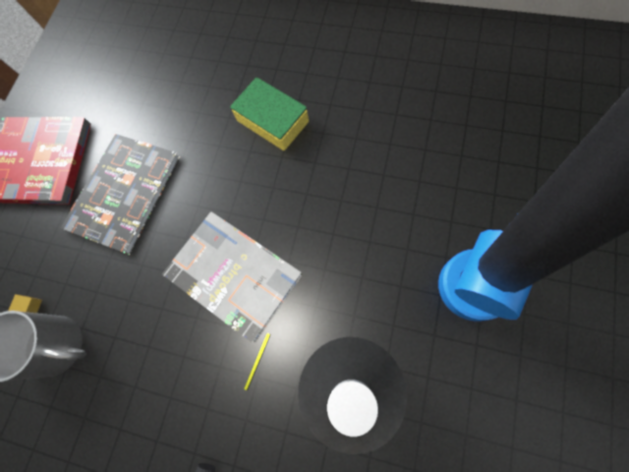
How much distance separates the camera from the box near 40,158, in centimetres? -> roughly 65.0 cm
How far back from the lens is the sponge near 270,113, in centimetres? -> roughly 60.9 cm
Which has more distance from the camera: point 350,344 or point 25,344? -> point 25,344
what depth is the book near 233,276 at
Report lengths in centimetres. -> roughly 55.5 cm
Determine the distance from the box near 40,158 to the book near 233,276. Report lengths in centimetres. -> roughly 42.4 cm
